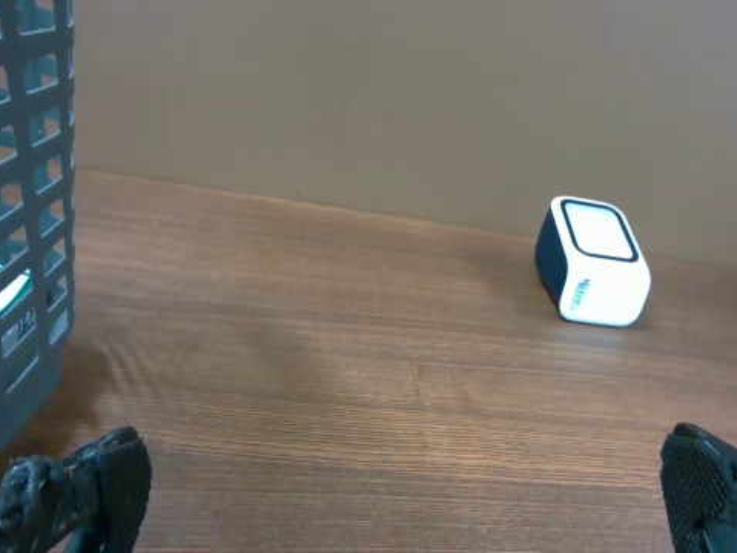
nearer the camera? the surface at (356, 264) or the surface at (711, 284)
surface at (356, 264)
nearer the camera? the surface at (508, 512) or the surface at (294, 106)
surface at (508, 512)
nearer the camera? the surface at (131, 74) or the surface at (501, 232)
surface at (131, 74)
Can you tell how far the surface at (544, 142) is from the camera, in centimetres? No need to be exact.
58
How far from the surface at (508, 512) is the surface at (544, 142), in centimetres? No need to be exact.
44
